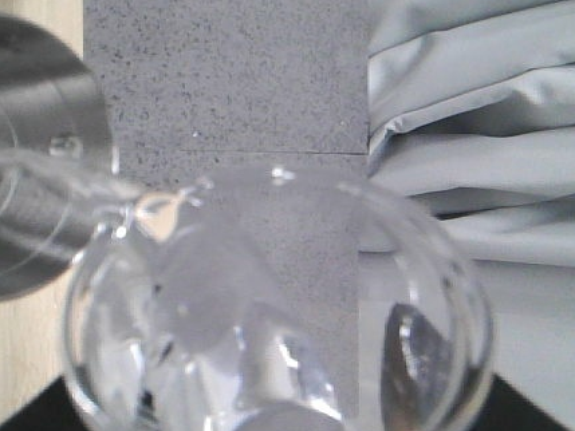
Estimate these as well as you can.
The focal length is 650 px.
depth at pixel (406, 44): 21.7 in
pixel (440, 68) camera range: 20.4 in
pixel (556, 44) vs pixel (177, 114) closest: pixel (177, 114)
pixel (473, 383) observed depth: 3.4 in
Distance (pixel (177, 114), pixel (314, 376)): 10.9 in
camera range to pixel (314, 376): 3.8 in
